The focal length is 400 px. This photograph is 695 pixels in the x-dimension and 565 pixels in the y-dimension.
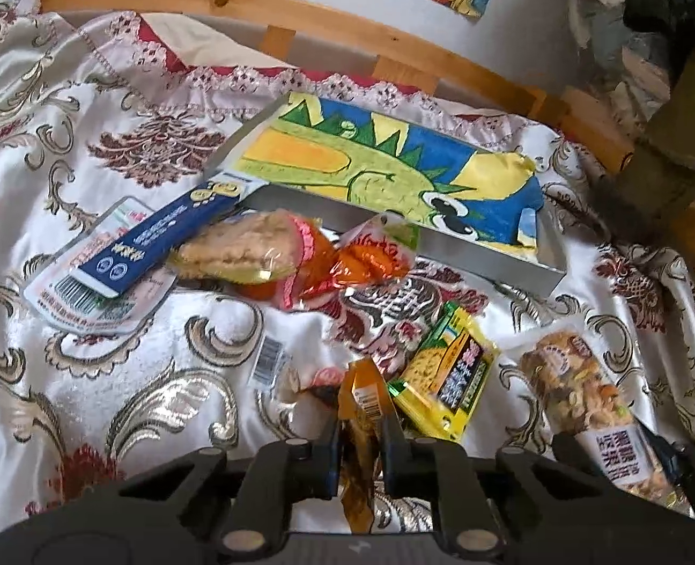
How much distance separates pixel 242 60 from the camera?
0.498 meters

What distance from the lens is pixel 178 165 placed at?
0.368 meters

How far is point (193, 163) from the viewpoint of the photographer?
0.376 m

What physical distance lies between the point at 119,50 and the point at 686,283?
718 millimetres

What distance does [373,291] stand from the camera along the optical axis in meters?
0.278

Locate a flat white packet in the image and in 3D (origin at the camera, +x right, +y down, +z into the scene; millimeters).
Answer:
[84, 289], at (-167, 0, 214)

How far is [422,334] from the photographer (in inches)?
10.27

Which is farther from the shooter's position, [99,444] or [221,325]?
[221,325]

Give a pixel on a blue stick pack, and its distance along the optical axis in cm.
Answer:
(170,235), 24.3 cm

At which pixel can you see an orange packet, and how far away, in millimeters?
[363,268], 290 millimeters

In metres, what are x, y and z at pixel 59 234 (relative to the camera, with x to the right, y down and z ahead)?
(-0.218, -0.044, 0.244)

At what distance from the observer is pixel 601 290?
377mm

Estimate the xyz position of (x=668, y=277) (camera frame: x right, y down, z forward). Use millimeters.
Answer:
(352, -18, 335)

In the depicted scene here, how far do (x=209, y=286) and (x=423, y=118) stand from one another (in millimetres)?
432

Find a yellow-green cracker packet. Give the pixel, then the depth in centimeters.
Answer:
(444, 380), 22.8 centimeters

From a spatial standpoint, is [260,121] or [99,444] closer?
[99,444]

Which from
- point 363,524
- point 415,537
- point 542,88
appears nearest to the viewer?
point 415,537

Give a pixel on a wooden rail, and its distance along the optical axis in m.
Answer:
(304, 21), 0.525 m

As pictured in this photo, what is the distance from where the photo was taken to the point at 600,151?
0.568 m

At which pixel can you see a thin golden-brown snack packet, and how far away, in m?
(358, 482), 0.119 m

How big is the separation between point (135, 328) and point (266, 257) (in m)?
0.088

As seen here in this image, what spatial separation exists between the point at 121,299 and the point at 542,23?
33.51 inches

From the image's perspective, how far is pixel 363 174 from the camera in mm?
442
